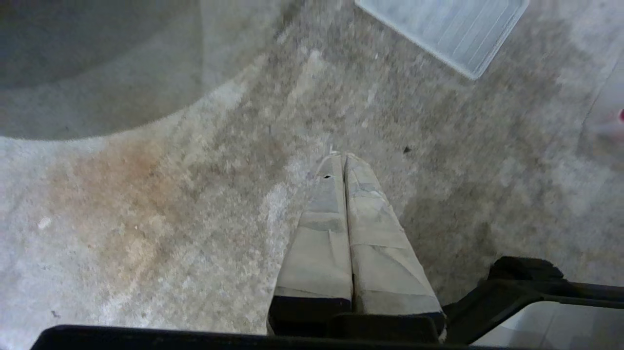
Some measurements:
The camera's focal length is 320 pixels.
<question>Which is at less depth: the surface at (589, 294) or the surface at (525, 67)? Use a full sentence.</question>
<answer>Weighing the surface at (589, 294) against the surface at (525, 67) for camera distance, the nearer is the surface at (589, 294).</answer>
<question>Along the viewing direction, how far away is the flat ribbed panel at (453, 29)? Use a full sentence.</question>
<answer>The scene depth at the flat ribbed panel at (453, 29) is 56.5 cm.</answer>
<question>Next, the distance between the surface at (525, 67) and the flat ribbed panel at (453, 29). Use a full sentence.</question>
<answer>The estimated distance from the flat ribbed panel at (453, 29) to the surface at (525, 67) is 14.8 cm.</answer>
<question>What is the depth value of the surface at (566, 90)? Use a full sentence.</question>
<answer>The photo places the surface at (566, 90) at a depth of 56.4 cm.</answer>
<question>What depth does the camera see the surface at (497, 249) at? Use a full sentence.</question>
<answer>Looking through the camera, the surface at (497, 249) is about 56.7 cm away.</answer>
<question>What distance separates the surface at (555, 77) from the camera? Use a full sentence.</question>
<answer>From the lens, the surface at (555, 77) is about 56.5 cm away.</answer>
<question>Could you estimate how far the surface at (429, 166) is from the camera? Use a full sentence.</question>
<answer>Measured from the camera, the surface at (429, 166) is 56.9 cm away.</answer>
